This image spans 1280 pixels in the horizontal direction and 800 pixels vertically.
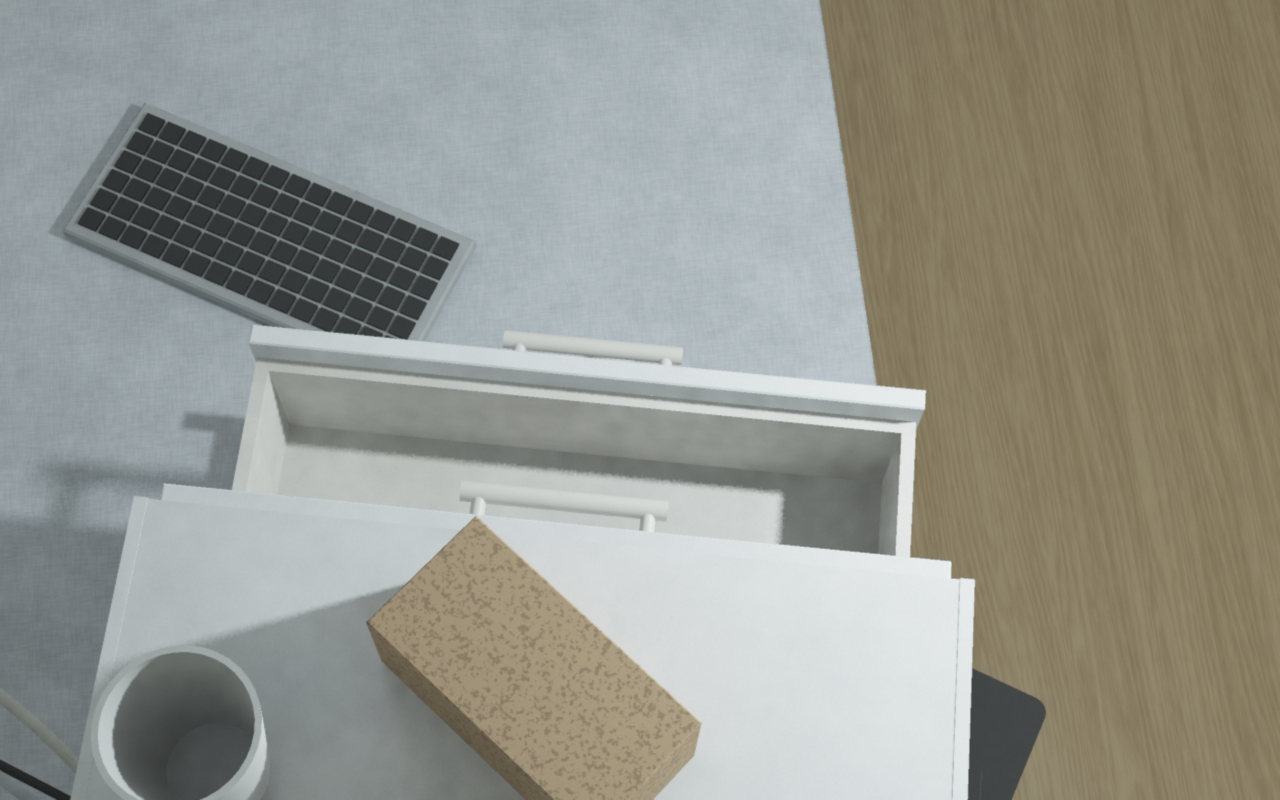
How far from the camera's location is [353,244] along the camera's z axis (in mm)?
1532

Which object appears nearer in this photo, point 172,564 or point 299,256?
point 172,564

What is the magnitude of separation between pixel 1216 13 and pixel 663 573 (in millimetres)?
2016

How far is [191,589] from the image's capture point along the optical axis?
938 mm

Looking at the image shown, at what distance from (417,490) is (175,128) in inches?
20.10

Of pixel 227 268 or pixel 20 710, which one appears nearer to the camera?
pixel 20 710

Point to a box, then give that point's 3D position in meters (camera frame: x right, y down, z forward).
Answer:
(530, 677), at (-0.048, 0.123, 0.853)

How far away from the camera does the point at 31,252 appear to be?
5.049ft

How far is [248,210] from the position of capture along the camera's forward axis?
1.538 m

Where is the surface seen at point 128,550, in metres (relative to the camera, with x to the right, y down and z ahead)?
(-0.250, 0.074, 0.944)

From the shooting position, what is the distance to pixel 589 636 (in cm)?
86.1

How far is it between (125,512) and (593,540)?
616 millimetres

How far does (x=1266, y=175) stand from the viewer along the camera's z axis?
259.5 centimetres

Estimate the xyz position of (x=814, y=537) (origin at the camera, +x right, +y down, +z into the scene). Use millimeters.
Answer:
(108, 85, 1201)

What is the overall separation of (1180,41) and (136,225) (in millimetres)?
1656

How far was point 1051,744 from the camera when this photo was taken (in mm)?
2295

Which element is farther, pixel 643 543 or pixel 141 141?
pixel 141 141

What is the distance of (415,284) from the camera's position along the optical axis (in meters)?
1.516
